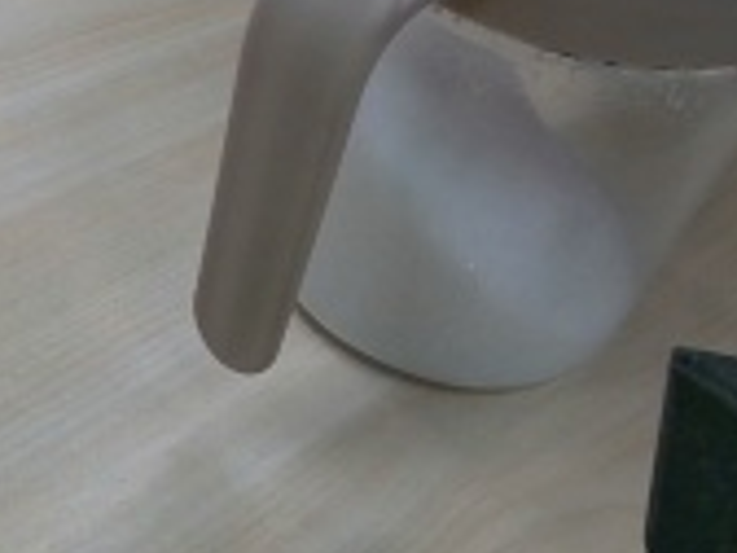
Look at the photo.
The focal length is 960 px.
> Depth-wise, how much farther is pixel (x=54, y=348) than pixel (x=256, y=212) (cm)? Tell me briefly.
Relative to the camera, pixel (x=54, y=348) is deeper than pixel (x=256, y=212) by 4.3 cm.
> Between pixel (x=647, y=318) and pixel (x=427, y=265), what's closest to the camera? Tell me briefly.
Of pixel (x=427, y=265) and pixel (x=647, y=318), the one nearer the lens is pixel (x=427, y=265).
> distance pixel (x=647, y=318) and pixel (x=160, y=463)
(in cm) Tell me briefly.
In the real scene, pixel (x=647, y=318) and pixel (x=160, y=463) are separated by 11.5 cm, point to point.
> How far away from the viewer does pixel (x=160, y=463) sit (cm)? Tell me briefly.
Along the camera's viewing axis, pixel (x=160, y=463) is 16.5 cm out.
> Camera distance of pixel (x=370, y=151) (cm)? Tell me briefly.
The camera sees pixel (x=370, y=151) at a depth of 16.1 cm.
